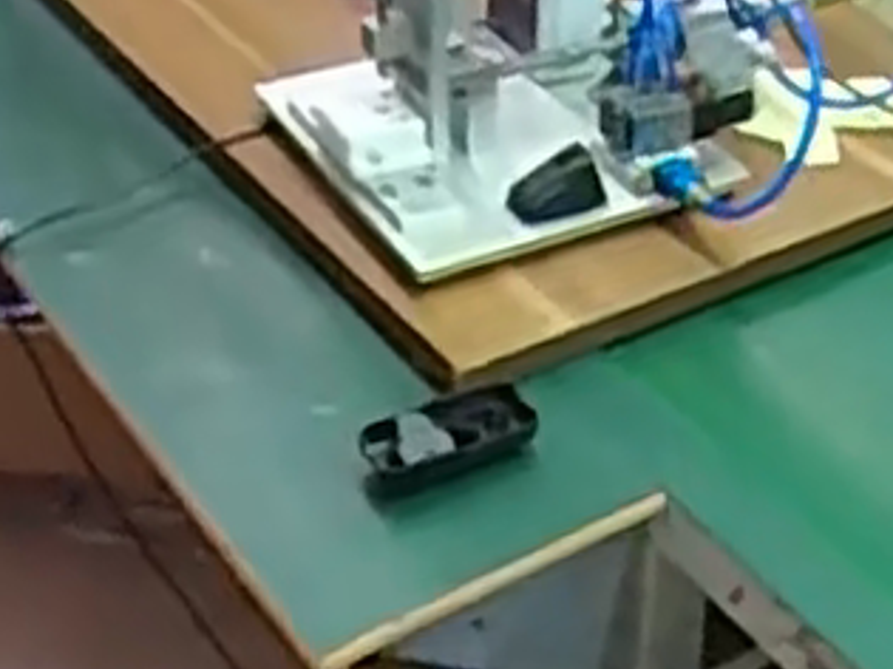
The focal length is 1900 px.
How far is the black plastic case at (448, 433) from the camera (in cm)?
123.3
